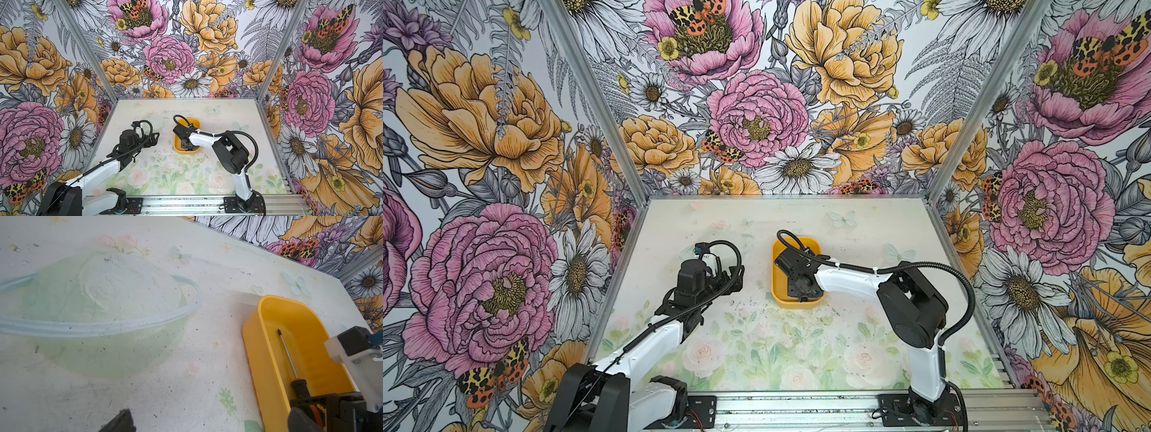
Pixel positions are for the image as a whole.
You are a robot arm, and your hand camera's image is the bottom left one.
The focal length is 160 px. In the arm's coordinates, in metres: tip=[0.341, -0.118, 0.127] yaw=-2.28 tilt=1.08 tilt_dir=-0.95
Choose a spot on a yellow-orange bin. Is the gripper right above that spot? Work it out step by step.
Yellow-orange bin: pixel (265, 363)
Spot straight below the gripper: (170, 430)
Offset right in the image ≈ 0.120 m
Offset up in the image ≈ 0.077 m
Image right, in the arm's axes = (cos(yaw), sin(yaw)) = (cos(-2.28), sin(-2.28)) = (-0.651, -0.759)
Image up, in the arm's axes = (-sin(yaw), cos(yaw)) = (0.759, -0.651)
Move = offset right × image right + offset up × image up = 0.120 × (-0.651, -0.759) + 0.077 × (0.759, -0.651) = (-0.020, -0.141) m
Target = tip + move = (0.341, -0.118) + (-0.020, -0.141) = (0.321, -0.259) m
Length of the move = √((-0.020)² + (-0.141)²) = 0.142 m
Lined up (within 0.02 m)? 0.142 ≥ 0.02, so no
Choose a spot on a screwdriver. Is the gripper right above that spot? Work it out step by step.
Screwdriver: pixel (288, 354)
Spot straight below the gripper: (170, 430)
Offset right in the image ≈ 0.223 m
Offset up in the image ≈ 0.123 m
Image right, in the arm's axes = (cos(yaw), sin(yaw)) = (cos(-2.28), sin(-2.28)) = (-0.651, -0.759)
Image up, in the arm's axes = (-sin(yaw), cos(yaw)) = (0.759, -0.651)
Move = offset right × image right + offset up × image up = 0.223 × (-0.651, -0.759) + 0.123 × (0.759, -0.651) = (-0.052, -0.249) m
Target = tip + move = (0.341, -0.118) + (-0.052, -0.249) = (0.289, -0.367) m
Length of the move = √((-0.052)² + (-0.249)²) = 0.254 m
Lined up (within 0.02 m)? 0.254 ≥ 0.02, so no
